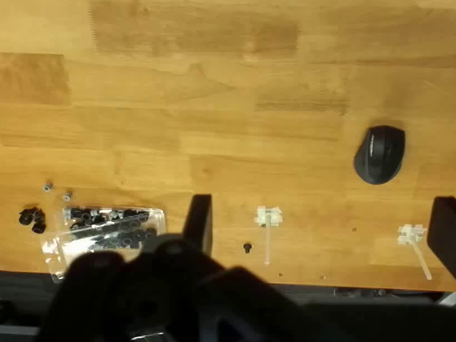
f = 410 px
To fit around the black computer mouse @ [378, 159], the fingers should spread 64mm.
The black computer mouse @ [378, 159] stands 28mm high.
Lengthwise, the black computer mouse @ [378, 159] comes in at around 93mm.
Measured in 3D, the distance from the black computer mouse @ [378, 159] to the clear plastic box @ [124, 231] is 446mm.
